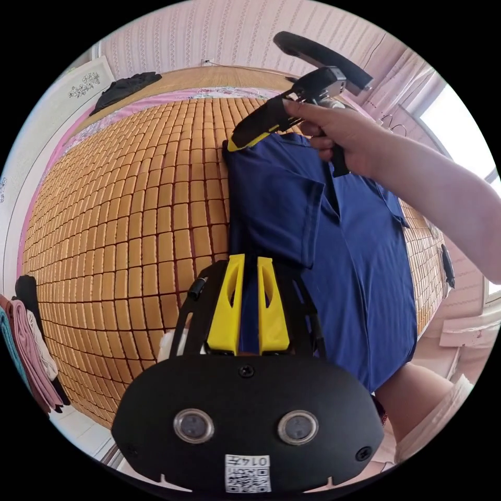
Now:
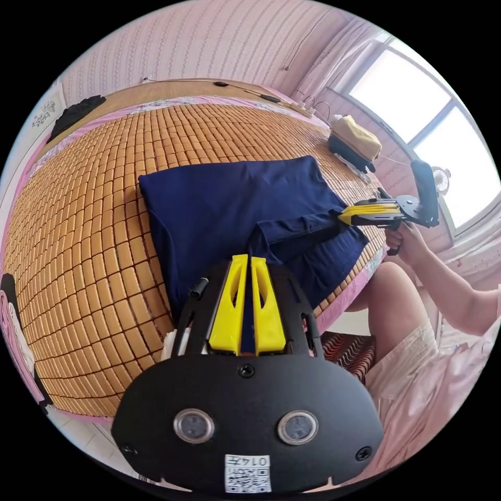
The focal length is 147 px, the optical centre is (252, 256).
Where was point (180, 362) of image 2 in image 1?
on the gripper
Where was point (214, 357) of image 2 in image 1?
on the gripper
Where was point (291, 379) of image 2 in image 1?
on the gripper
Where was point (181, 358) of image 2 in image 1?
on the gripper
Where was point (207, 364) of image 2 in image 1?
on the gripper
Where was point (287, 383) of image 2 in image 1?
on the gripper
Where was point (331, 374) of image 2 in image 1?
on the gripper
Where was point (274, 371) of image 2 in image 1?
on the gripper
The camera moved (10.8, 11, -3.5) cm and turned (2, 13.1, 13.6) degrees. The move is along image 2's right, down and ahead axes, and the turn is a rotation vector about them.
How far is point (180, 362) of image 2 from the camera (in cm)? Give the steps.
In image 1: it moves with the camera, so can't triangulate
Estimated depth ~ 4.6 cm
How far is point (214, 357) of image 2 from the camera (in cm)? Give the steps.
In image 1: it moves with the camera, so can't triangulate
Estimated depth ~ 4.9 cm
